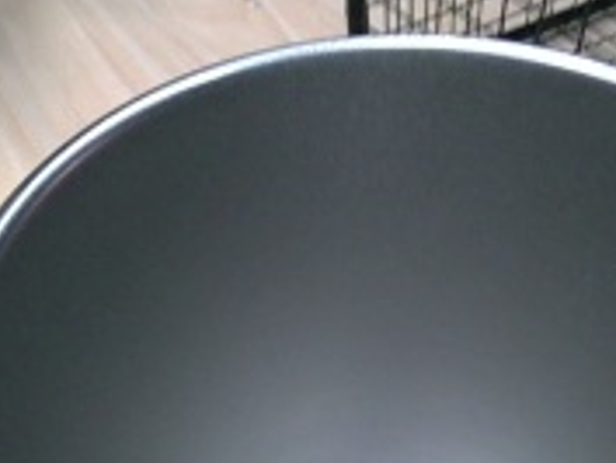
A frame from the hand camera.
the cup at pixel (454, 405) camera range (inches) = 4.1
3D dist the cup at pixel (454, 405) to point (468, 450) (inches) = 0.3
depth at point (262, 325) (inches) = 3.8
